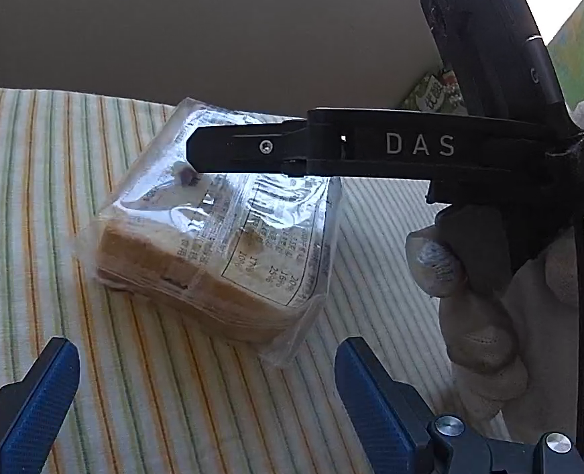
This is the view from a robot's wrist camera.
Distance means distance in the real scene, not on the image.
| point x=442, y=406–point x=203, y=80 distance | 592 millimeters |
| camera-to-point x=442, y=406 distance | 206 millimeters |
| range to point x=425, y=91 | 879 millimeters |
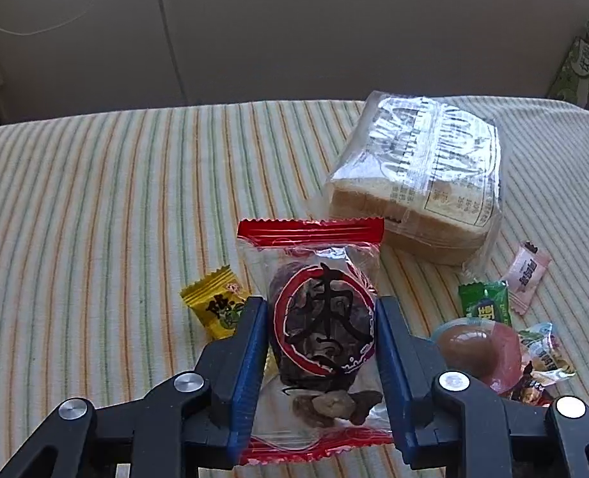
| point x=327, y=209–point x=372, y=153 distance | 36 millimeters |
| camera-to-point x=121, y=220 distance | 188 millimeters |
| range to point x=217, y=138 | 234 millimeters |
